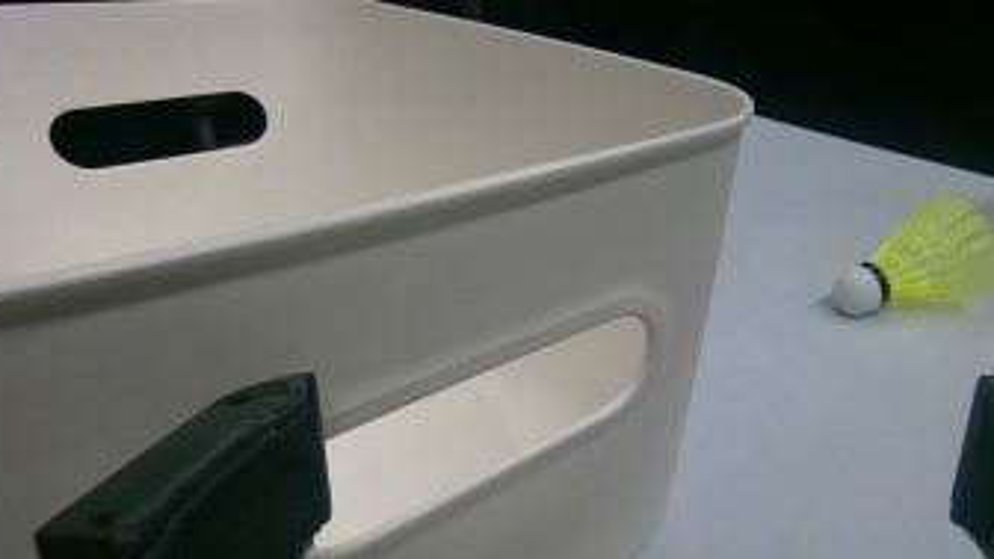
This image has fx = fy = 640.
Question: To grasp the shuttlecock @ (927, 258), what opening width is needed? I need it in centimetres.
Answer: Approx. 5.1 cm

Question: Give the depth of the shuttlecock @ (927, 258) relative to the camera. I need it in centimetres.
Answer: Approx. 35.8 cm

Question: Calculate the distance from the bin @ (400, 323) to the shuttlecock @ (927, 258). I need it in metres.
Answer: Approx. 0.338 m

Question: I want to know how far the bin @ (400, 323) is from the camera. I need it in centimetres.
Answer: Approx. 11.0 cm

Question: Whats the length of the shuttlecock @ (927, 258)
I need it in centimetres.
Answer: Approx. 8.0 cm

